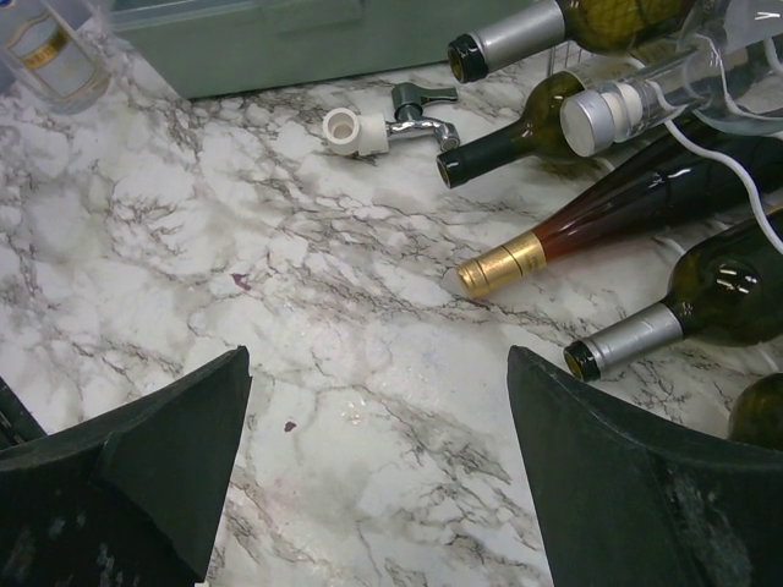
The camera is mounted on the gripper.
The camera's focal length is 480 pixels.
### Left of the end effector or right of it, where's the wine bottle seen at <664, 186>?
Right.

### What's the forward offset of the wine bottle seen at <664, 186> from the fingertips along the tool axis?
About 8 in.

